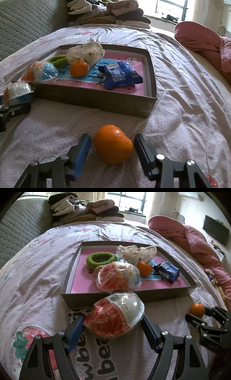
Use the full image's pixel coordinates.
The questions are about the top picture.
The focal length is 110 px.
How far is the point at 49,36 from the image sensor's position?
578mm

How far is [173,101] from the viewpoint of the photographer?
0.559 feet

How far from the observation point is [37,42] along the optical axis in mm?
512

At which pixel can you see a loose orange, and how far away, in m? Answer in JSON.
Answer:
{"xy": [113, 143], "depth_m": 0.087}

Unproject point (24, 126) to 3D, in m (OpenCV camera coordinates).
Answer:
(-0.138, 0.043, 0.114)

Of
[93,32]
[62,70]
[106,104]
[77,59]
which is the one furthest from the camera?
[93,32]

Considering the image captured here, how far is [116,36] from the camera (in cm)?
50.3

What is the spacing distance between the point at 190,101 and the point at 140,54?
0.196m

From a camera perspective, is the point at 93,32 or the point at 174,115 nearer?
the point at 174,115

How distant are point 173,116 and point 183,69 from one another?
0.222m

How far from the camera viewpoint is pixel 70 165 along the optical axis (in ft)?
0.204

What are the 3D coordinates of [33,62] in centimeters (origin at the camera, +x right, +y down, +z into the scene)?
(-15.3, -6.6, 15.7)

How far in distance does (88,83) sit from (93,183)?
15.9 centimetres

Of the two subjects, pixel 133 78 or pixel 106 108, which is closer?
pixel 106 108

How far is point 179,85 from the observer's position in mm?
213

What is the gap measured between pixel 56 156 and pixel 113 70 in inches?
6.09

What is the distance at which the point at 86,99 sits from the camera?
143 millimetres

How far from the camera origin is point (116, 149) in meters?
0.085
